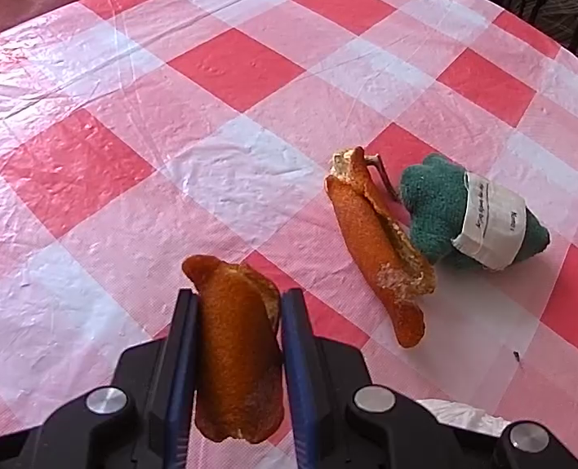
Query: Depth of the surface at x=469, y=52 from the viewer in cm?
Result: Roughly 30.8 cm.
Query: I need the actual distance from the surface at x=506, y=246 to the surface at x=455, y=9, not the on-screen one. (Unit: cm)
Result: Roughly 23.3 cm.
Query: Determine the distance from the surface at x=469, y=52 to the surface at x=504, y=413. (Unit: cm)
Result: Roughly 23.7 cm.
